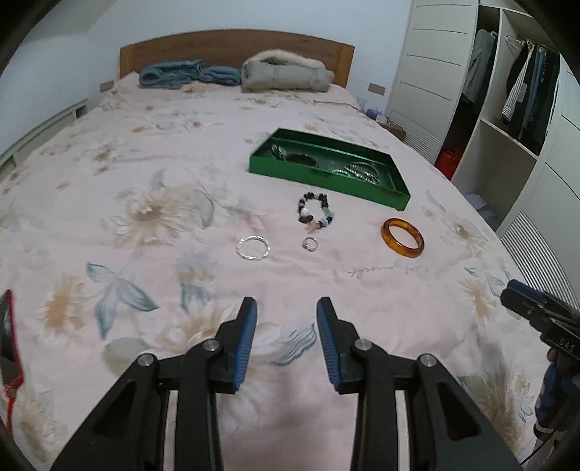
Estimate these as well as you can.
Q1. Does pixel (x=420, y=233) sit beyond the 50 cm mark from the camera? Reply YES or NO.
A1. NO

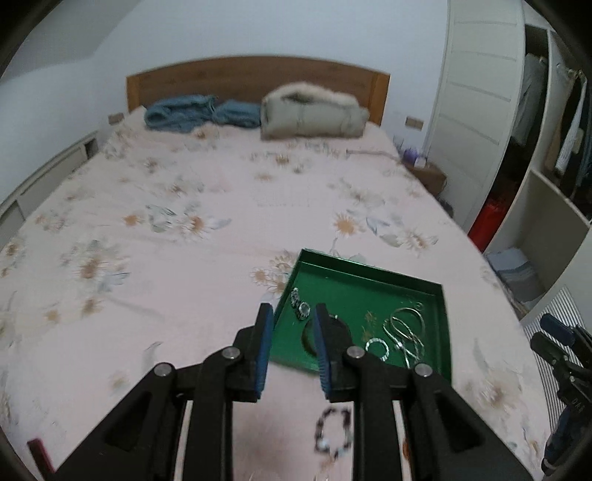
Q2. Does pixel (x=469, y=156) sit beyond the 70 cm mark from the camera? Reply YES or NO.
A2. YES

